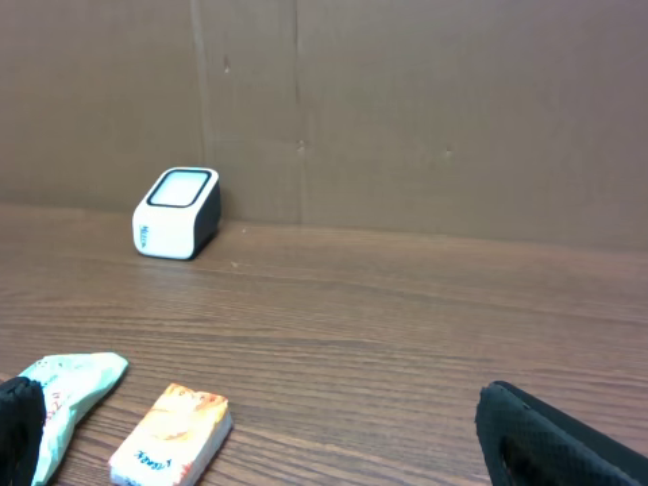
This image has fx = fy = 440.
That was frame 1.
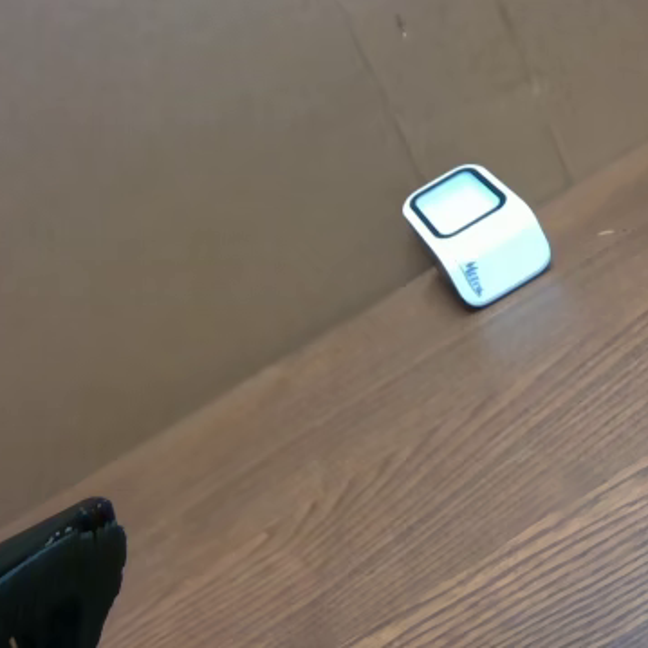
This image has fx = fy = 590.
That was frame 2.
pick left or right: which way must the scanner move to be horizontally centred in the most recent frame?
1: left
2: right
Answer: 1
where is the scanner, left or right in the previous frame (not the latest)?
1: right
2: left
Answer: 2
